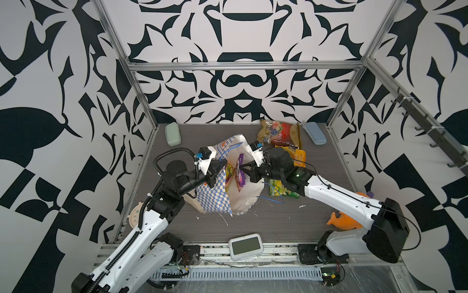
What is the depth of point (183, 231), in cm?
82.5
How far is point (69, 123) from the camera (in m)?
0.625
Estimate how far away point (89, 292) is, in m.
0.373
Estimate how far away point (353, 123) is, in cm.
104.4
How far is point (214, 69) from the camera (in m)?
0.993
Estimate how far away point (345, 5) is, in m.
0.769
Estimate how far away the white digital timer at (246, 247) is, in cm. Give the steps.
Edges: (230, 251), (263, 243)
True size ≈ 13.4 cm
Apparent size = √((263 - 230)² + (251 - 243)²) = 34 px
Focal length ≈ 180 px
Depth = focal length × true size / apparent size = 180 × 13.4 / 34 = 70.9 cm
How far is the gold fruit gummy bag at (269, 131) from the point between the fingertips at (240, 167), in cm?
45.7
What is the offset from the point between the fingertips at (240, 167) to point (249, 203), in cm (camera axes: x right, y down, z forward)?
3.7, 14.7, -1.1
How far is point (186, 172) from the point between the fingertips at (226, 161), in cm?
19.4
